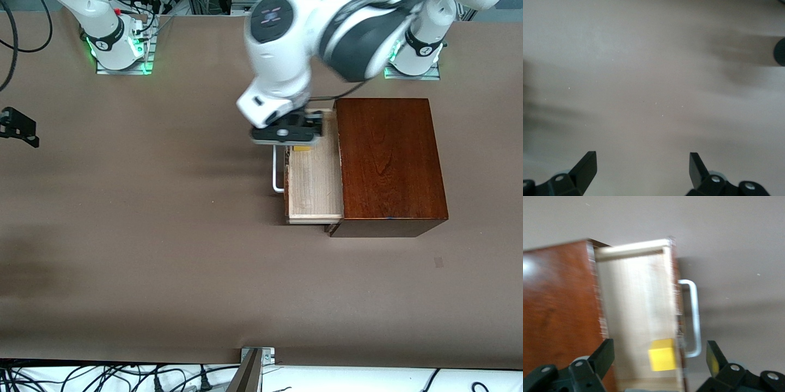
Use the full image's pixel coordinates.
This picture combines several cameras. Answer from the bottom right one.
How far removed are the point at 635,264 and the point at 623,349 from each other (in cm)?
19.6

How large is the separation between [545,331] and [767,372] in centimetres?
35.7

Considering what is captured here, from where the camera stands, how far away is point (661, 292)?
332 millimetres

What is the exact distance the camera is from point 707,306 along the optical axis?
45.9 centimetres

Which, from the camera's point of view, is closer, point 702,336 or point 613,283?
point 613,283

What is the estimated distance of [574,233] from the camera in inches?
19.26

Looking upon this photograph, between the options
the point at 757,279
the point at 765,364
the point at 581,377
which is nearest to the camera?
the point at 581,377

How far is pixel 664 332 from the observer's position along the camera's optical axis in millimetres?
344

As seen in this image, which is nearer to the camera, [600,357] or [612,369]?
[600,357]

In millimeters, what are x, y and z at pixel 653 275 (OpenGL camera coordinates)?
(-4, 41, -328)

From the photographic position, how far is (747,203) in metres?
0.404

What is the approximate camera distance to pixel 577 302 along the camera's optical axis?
11.39 inches

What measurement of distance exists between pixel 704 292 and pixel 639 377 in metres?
0.284

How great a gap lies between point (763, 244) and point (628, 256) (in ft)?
1.161

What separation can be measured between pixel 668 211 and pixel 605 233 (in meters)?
0.197

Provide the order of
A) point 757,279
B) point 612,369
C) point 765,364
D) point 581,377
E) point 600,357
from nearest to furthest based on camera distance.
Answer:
point 581,377, point 600,357, point 612,369, point 757,279, point 765,364

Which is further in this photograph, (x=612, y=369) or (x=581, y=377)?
(x=612, y=369)

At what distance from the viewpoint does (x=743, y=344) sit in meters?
0.459

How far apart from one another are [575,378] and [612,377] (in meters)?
0.257

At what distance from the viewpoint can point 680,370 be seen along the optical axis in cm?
30.6

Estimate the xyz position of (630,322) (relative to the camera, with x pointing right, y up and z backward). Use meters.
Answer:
(-0.054, -0.059, -0.351)

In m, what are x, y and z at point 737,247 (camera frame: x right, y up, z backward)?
(0.221, 0.131, -0.423)

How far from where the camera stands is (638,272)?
0.330 m
